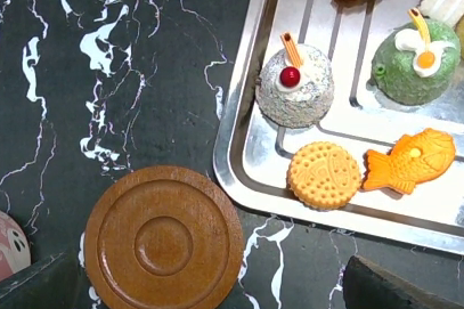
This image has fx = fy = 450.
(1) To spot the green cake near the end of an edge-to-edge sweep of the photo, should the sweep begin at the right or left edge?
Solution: Left.
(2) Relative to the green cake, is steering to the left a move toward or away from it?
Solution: Away from.
